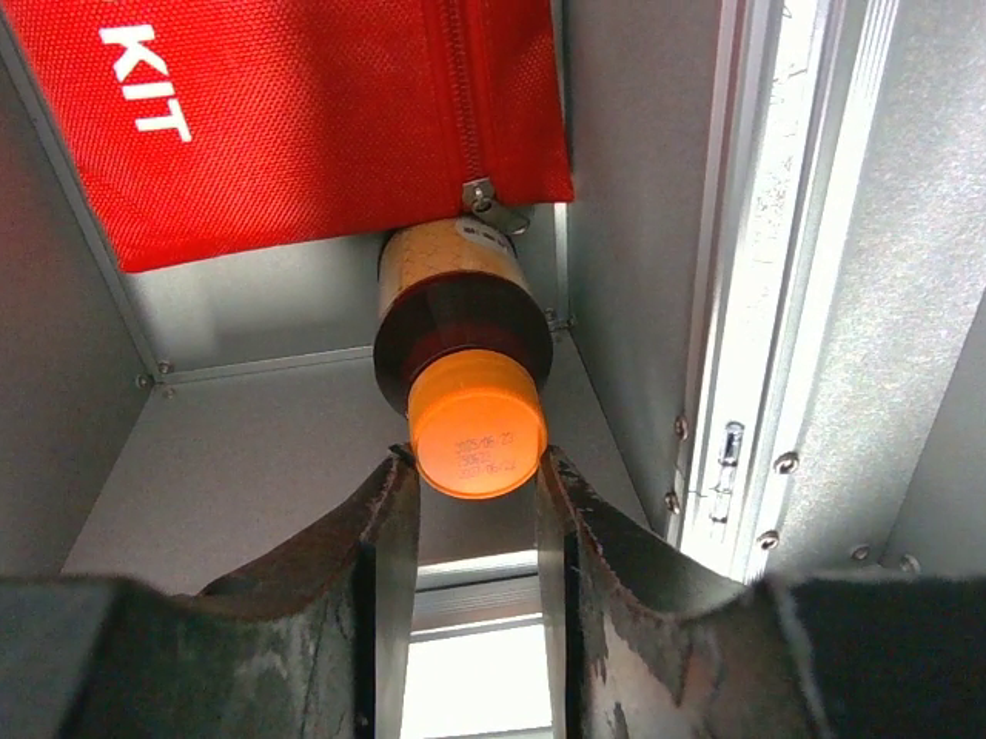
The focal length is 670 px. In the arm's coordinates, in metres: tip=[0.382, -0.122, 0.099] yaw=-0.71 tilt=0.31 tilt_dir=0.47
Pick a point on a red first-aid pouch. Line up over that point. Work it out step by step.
Red first-aid pouch: pixel (276, 122)
Going straight down, the gripper lands at: (477, 458)
Offset right in the picture: about -0.045 m
Offset up in the picture: about 0.055 m
Picture right, in the arm's axes = (cos(yaw), sin(yaw)) = (cos(-0.71), sin(-0.71)) = (0.758, -0.652)
Picture up, in the arm's axes = (-sin(yaw), cos(yaw)) = (0.652, 0.758)
Move = offset right * picture right + offset up * picture up = -0.045 * (0.758, -0.652) + 0.055 * (0.652, 0.758) = (0.002, 0.071) m
Goal = tip + move = (0.382, -0.122) + (0.002, 0.071) = (0.384, -0.051) m
Length of the move = sqrt(0.002^2 + 0.071^2) = 0.071 m
Lined up before the move (within 0.02 m)? 0.071 >= 0.02, so no
